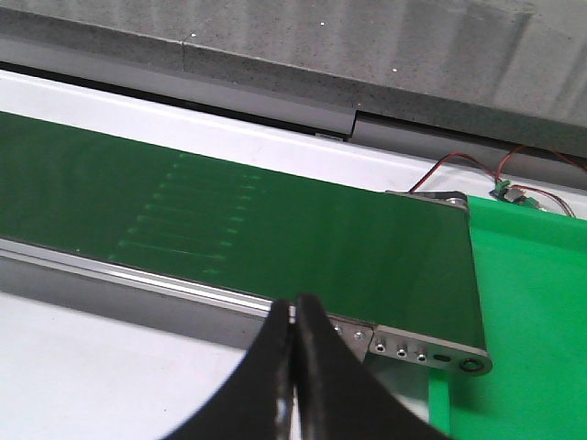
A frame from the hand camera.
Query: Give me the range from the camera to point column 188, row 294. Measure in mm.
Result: 319 mm.
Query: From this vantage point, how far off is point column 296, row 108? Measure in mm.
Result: 563 mm.
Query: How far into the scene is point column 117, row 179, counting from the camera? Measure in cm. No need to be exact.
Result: 38 cm.
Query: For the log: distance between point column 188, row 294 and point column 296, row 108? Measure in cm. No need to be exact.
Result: 32 cm.
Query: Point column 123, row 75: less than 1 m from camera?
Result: Yes.
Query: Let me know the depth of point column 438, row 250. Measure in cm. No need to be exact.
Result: 36 cm.
